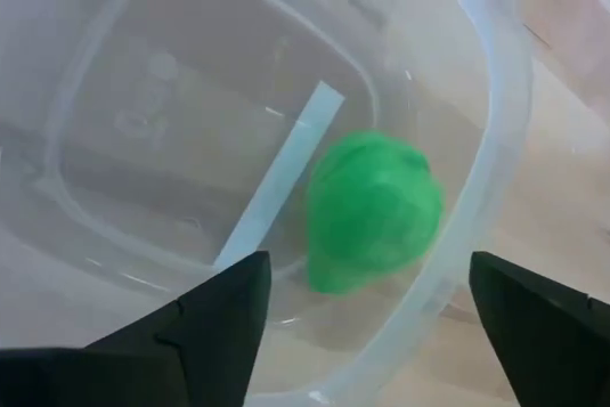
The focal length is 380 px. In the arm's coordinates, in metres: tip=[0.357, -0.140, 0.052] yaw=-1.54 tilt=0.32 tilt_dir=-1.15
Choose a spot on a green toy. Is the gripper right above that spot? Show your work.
Green toy: pixel (372, 217)
Where the gripper would land: (345, 232)
Error right in the picture ~ 0.009 m
Error up in the picture ~ 0.006 m
Picture right, in the arm's axes = (cos(yaw), sin(yaw)) = (cos(-1.54), sin(-1.54)) = (0.031, -1.000)
Picture up, in the arm's axes = (-sin(yaw), cos(yaw)) = (1.000, 0.031)
Move = error right * picture right + error up * picture up = 0.009 * (0.031, -1.000) + 0.006 * (1.000, 0.031) = (0.006, -0.009) m
New position = tip + move = (0.357, -0.140) + (0.006, -0.009) = (0.363, -0.149) m
Length of the move = sqrt(0.006**2 + (-0.009)**2) = 0.011 m
Lined up (within 0.02 m)? 0.011 < 0.02, so yes
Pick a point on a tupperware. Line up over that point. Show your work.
Tupperware: pixel (484, 171)
Where the gripper would land: (345, 232)
Error right in the picture ~ 0.091 m
Error up in the picture ~ 0.014 m
Picture right, in the arm's axes = (cos(yaw), sin(yaw)) = (cos(-1.54), sin(-1.54)) = (0.031, -1.000)
Picture up, in the arm's axes = (-sin(yaw), cos(yaw)) = (1.000, 0.031)
Move = error right * picture right + error up * picture up = 0.091 * (0.031, -1.000) + 0.014 * (1.000, 0.031) = (0.017, -0.091) m
New position = tip + move = (0.357, -0.140) + (0.017, -0.091) = (0.374, -0.231) m
Length of the move = sqrt(0.017**2 + (-0.091)**2) = 0.093 m
Lined up to begin with (within 0.02 m)? 0.093 >= 0.02, so no
